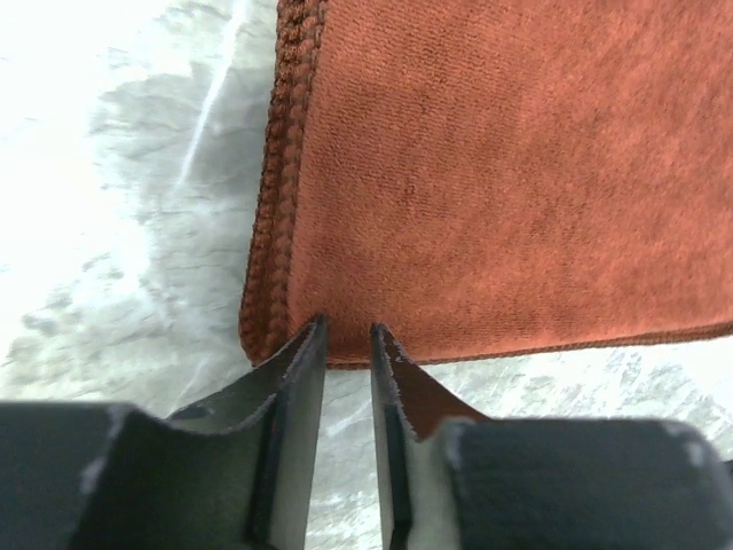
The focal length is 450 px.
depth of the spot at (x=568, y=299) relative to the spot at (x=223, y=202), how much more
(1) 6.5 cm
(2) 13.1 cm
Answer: 1
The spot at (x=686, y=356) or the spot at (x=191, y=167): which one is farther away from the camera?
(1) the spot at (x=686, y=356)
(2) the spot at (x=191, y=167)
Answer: 1
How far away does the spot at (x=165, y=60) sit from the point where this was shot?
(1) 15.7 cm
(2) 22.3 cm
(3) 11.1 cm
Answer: 3
